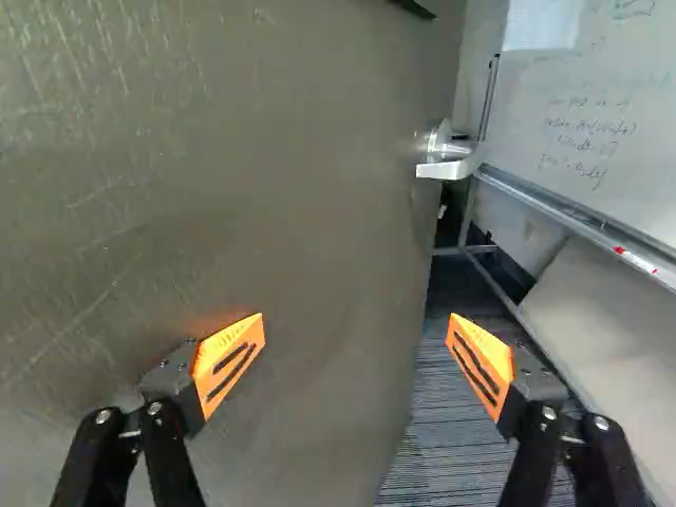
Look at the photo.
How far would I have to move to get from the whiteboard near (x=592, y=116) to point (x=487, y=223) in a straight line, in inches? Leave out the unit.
50.4
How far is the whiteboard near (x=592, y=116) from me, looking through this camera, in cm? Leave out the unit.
80.4
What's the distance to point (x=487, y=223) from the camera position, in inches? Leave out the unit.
80.0
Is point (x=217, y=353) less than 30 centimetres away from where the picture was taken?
Yes.
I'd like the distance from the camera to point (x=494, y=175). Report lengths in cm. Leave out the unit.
135.2
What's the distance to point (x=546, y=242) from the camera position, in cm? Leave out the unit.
140.8
